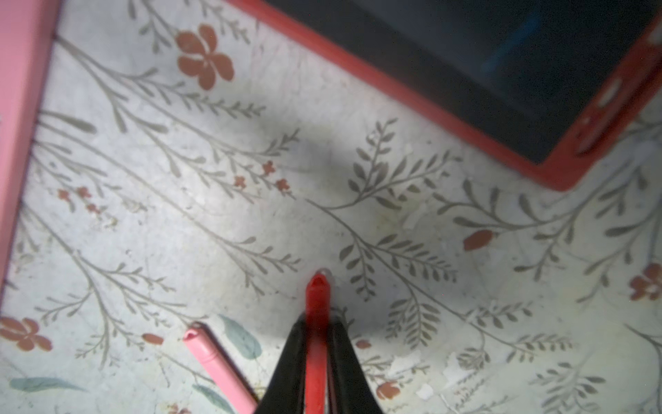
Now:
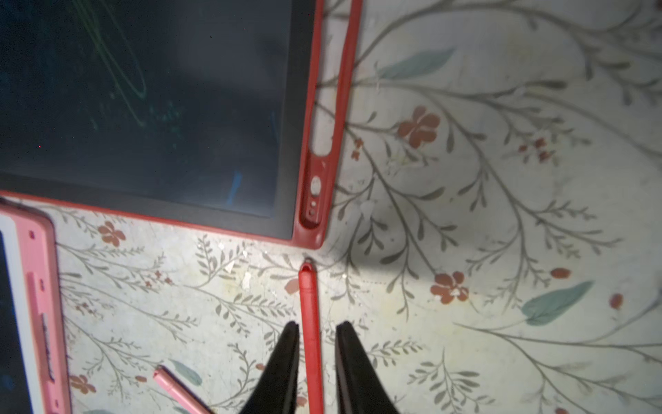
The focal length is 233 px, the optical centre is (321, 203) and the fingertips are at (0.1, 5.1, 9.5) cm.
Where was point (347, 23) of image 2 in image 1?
out of view
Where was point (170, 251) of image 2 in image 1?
[313, 132]
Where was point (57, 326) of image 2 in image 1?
[5, 219]
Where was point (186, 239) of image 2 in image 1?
[354, 117]
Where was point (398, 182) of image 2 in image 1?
out of view
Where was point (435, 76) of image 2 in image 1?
out of view
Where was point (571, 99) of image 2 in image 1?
out of view
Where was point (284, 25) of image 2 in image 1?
out of view
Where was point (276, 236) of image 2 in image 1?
[520, 153]
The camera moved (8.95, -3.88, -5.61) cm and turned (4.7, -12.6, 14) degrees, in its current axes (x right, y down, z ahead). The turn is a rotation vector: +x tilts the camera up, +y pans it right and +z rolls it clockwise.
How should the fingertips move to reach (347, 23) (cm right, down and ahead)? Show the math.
Same point in image 1: out of view, so can't triangulate
Depth by eye ≈ 8.8 cm
Right of the camera ≈ 1.0 cm
Down from the camera ≈ -6.4 cm
From the fingertips = (right, down, depth) − fingertips = (1.0, -6.4, 8.8) − (0.1, 5.1, 9.5) = (0.9, -11.5, -0.7) cm
Between the fingers? no
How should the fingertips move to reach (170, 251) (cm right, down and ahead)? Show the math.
Same point in image 1: (313, 132)
Lens distortion: small
With the camera's turn undone = (313, 132) rotated by (-4.7, 12.6, -14) degrees = (349, 150)
Disparity in x = 349 − 170 = 179 px
Pixels from centre = 349 − 321 = 28 px
Depth = (focal length × move right − pixels from centre × move ahead) / disparity = (233 × 8.95 − 28 × (-5.61)) / 179 = (2085.35 − (-157.08)) / 179 = 2242.43 / 179 = 12.5 cm
Right of the camera ≈ -8.1 cm
Down from the camera ≈ 2.4 cm
From the fingertips = (right, down, depth) − fingertips = (-8.1, 2.4, 12.5) − (0.1, 5.1, 9.5) = (-8.2, -2.7, 3.0) cm
Between the fingers? no
